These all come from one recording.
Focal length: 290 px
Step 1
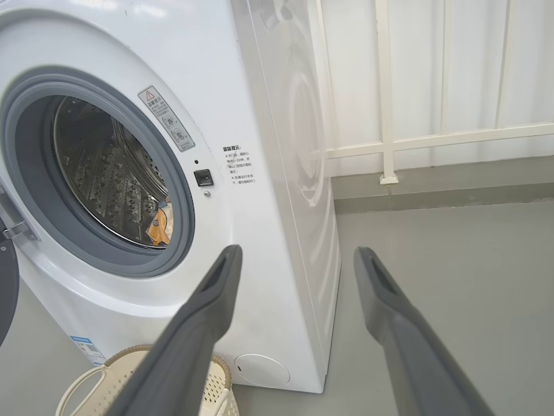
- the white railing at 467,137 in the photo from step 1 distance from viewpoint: 0.93 m
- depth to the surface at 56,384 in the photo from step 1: 0.67 m
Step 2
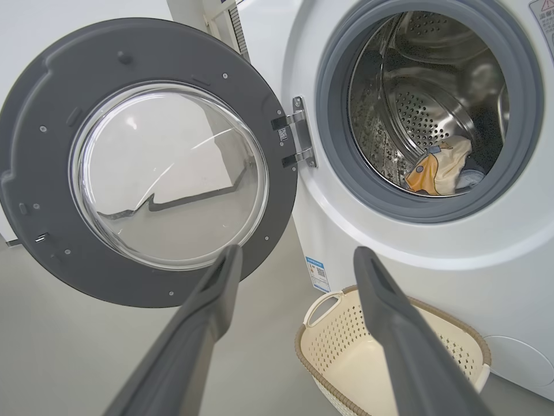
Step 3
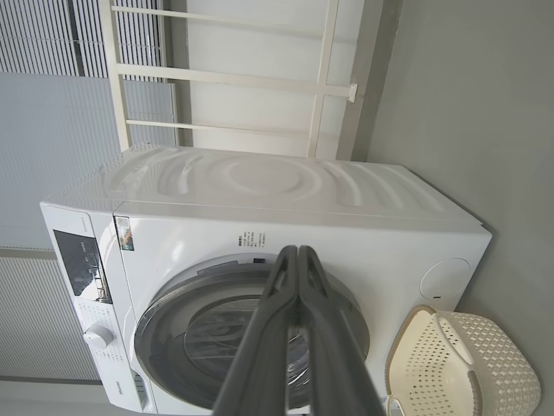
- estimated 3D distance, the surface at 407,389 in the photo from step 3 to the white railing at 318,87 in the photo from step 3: 0.97 m
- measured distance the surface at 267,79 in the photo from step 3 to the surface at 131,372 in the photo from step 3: 0.97 m
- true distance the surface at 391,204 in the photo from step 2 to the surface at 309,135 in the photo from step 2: 0.19 m
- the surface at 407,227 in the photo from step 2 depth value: 0.46 m
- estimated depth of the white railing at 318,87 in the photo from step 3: 1.05 m
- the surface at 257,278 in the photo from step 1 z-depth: 0.39 m
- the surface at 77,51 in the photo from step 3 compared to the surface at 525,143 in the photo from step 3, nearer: The surface at 525,143 in the photo from step 3
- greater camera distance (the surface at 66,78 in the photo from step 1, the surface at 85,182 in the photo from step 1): The surface at 85,182 in the photo from step 1
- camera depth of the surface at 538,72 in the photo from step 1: 0.83 m
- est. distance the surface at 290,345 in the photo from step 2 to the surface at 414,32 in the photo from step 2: 0.73 m
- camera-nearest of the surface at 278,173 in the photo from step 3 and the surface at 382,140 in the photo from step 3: The surface at 278,173 in the photo from step 3
